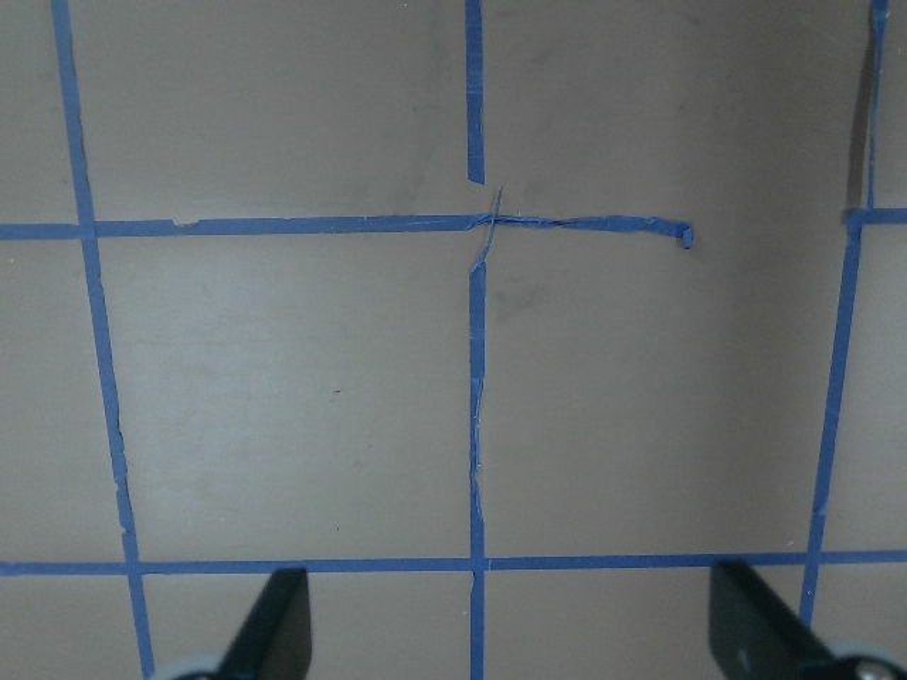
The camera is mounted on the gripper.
(1) What would it take, sideways and vertically, for the arm to point at the blue tape near (476, 123) (inches)? A rough figure will do.
Solution: The in-plane displacement between the gripper axis and the blue tape near (476, 123) amounts to 0 inches to the left and 6 inches up.
(2) How far off is the blue tape near (476, 123) from whoever took this picture (inches)? A rough figure will do.
Solution: The range from the camera to the blue tape near (476, 123) is 16 inches.
